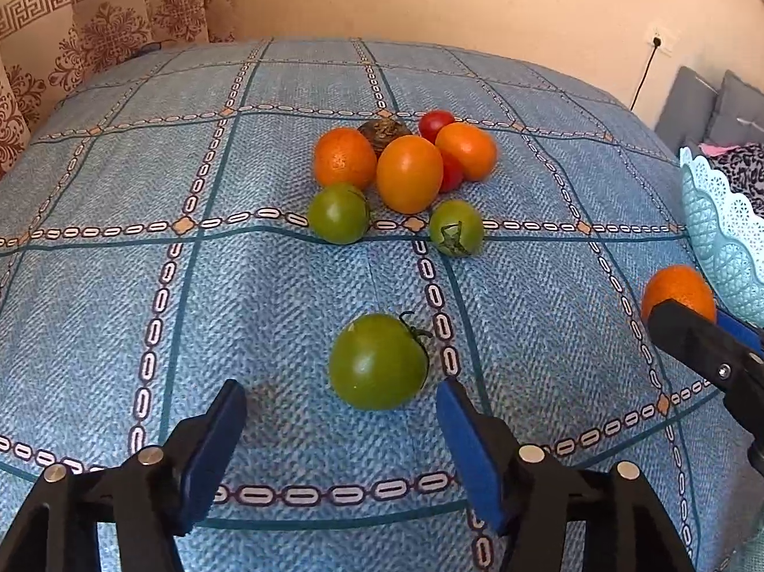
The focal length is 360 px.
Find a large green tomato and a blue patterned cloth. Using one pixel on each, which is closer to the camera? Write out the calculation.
Large green tomato: pixel (378, 361), depth: about 11.1 cm
Blue patterned cloth: pixel (114, 315), depth: about 14.1 cm
Comparison: 11.1 < 14.1
Closer to the camera: large green tomato
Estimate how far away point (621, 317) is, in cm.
15.7
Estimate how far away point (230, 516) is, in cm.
10.0
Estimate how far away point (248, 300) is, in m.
0.149
